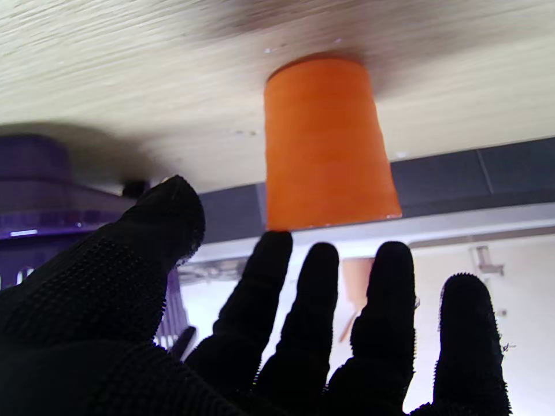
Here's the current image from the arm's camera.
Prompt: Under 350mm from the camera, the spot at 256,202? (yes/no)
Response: no

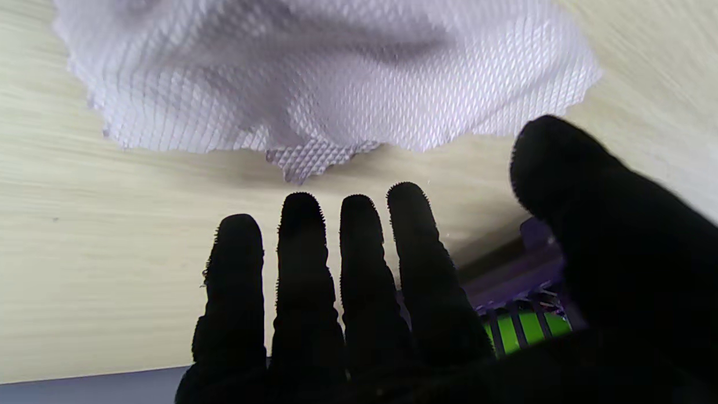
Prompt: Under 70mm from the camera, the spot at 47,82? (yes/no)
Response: no

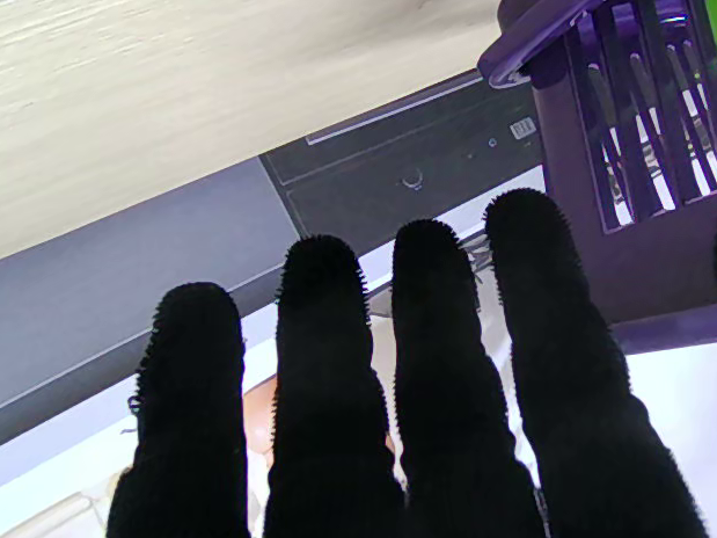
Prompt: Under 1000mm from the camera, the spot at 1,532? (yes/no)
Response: yes

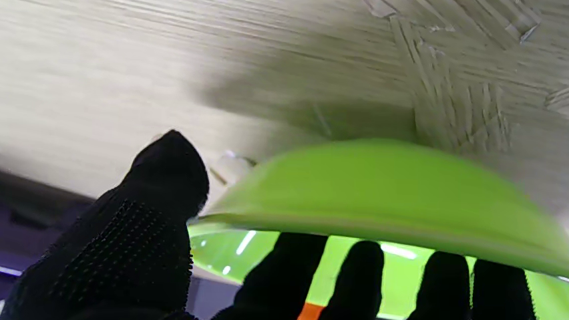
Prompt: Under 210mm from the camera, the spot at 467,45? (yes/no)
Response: yes

